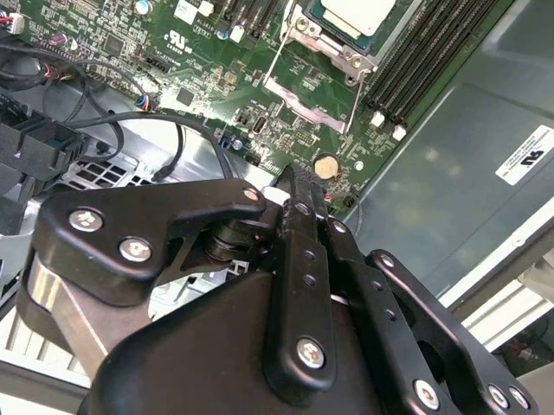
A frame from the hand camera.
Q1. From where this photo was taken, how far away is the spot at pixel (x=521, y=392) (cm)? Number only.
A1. 8.5

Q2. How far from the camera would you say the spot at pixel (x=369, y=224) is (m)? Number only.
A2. 0.263

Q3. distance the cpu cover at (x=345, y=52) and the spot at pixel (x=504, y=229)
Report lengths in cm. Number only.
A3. 15.7

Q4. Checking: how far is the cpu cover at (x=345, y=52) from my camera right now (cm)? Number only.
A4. 23.8

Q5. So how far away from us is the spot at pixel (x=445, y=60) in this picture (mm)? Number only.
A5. 242

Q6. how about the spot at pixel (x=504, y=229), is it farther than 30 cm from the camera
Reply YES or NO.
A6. NO

